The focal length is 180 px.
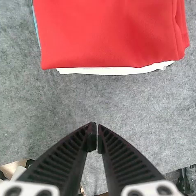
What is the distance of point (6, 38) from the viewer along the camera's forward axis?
0.768ft

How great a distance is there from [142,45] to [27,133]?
7.61 inches

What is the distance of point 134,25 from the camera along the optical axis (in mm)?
168

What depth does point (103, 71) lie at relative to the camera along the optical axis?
21.6cm

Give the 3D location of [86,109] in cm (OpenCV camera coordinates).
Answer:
(-1.6, 1.6, 26.2)

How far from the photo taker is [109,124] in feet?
0.888

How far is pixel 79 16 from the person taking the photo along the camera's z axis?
17.5 centimetres

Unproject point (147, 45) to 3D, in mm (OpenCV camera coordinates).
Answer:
(47, -50, 171)

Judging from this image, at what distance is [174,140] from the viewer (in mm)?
287

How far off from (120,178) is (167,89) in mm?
213

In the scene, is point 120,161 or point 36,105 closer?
point 120,161

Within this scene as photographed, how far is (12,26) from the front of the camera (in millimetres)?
232

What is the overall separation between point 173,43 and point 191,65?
126 mm

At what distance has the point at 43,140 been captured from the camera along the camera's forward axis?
0.267m

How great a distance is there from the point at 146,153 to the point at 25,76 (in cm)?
21.1

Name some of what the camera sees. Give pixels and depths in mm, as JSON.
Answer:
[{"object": "white shirt", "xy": [109, 70], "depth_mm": 213}]

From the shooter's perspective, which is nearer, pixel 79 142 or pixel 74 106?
pixel 79 142

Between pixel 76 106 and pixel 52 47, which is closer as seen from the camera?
pixel 52 47
